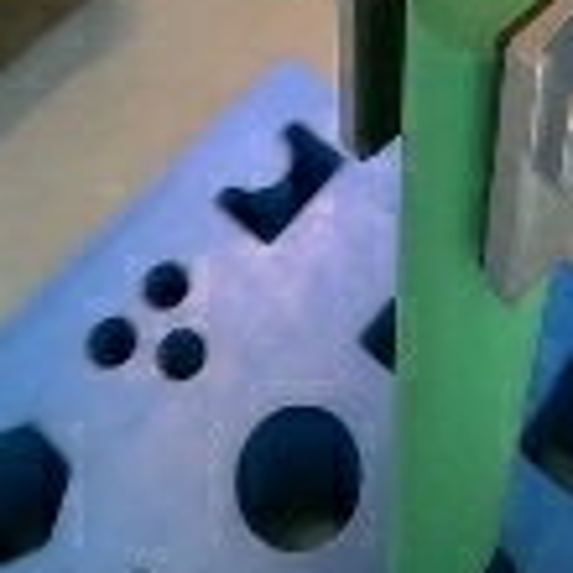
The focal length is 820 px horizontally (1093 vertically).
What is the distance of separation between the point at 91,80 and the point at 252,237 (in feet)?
0.577

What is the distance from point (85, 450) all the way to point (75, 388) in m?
0.021

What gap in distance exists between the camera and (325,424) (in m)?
0.292

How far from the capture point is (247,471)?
0.290 metres

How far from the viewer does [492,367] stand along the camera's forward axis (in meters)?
0.165

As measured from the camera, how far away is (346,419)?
285 mm

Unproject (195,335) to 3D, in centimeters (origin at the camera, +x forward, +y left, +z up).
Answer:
(31.0, 3.3, -1.4)

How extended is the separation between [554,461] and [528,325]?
17.7 cm

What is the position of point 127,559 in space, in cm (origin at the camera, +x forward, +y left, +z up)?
(26.6, 5.0, -6.6)

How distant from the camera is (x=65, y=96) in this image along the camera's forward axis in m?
0.458

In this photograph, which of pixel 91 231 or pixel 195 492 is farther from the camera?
pixel 91 231

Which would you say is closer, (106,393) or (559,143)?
(559,143)

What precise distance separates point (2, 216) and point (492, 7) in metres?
0.336

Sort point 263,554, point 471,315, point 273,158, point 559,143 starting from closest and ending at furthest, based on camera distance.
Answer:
point 559,143 < point 471,315 < point 263,554 < point 273,158

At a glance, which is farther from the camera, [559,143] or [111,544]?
[111,544]

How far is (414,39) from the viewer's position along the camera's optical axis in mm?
128

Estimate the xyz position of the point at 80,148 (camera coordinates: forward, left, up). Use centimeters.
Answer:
(43.7, 10.3, 5.2)

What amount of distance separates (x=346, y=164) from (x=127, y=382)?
115 mm

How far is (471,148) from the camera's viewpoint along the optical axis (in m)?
0.129

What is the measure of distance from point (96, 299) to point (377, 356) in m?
0.108

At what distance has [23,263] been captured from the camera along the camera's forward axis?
401mm

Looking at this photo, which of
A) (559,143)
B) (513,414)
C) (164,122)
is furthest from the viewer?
(164,122)

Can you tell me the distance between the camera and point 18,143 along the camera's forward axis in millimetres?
442
